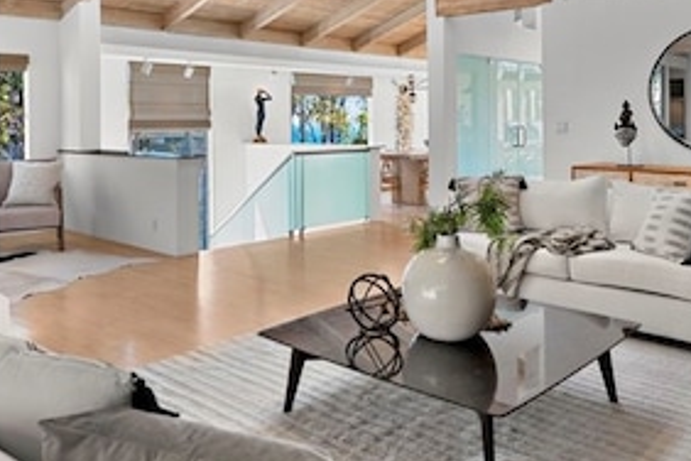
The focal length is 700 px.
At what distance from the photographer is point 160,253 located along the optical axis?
6.73m

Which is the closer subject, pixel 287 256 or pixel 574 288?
pixel 574 288

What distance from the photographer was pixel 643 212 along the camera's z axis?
14.0ft

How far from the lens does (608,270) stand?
3929 mm

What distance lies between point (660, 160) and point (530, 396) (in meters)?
4.27

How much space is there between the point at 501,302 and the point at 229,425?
1.35 meters

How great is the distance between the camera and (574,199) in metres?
4.59

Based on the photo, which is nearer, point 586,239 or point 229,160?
point 586,239

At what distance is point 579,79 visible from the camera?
20.9 ft

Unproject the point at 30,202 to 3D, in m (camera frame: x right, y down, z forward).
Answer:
(-2.99, -0.31, 6.84)

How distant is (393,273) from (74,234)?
151 inches

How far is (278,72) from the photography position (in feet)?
36.3

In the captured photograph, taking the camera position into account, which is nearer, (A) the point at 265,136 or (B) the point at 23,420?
(B) the point at 23,420

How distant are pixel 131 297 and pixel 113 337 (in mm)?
922

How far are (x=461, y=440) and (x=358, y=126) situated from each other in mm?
10185

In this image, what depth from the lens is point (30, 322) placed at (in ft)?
14.9

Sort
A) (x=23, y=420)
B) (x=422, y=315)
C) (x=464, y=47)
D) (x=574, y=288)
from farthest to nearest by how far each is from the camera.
(x=464, y=47)
(x=574, y=288)
(x=422, y=315)
(x=23, y=420)

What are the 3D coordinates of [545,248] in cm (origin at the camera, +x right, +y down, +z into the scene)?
(121, 9, 423)

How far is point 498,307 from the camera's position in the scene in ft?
11.0

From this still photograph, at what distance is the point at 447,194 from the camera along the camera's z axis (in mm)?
7963

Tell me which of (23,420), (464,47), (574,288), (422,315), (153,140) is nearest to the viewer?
(23,420)

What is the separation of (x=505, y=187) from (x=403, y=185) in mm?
6258

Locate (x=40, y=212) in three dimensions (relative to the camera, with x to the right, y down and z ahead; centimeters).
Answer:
(-285, -21, 675)
